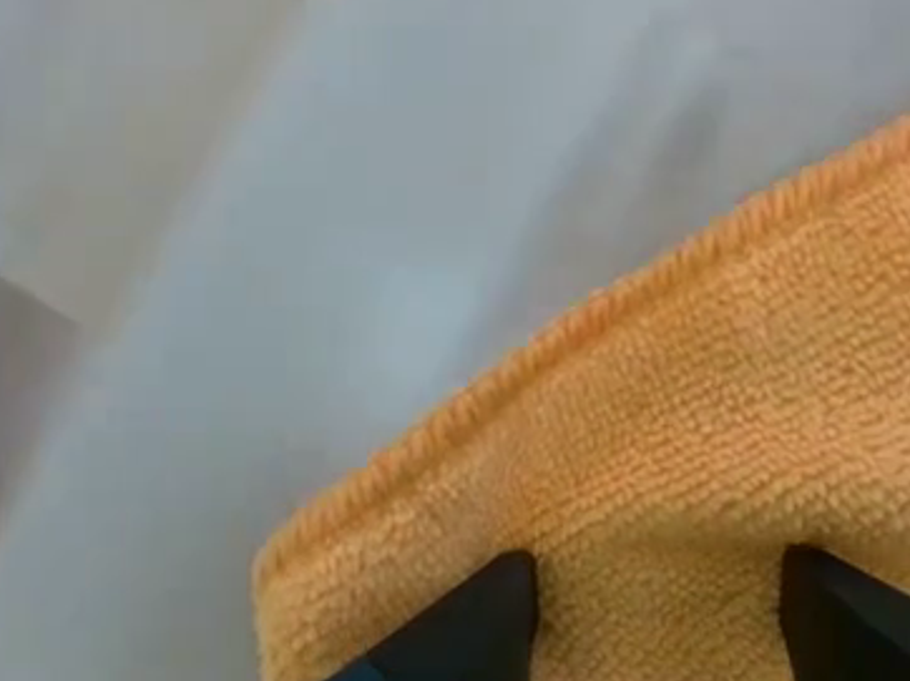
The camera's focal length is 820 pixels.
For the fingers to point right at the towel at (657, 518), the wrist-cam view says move up.
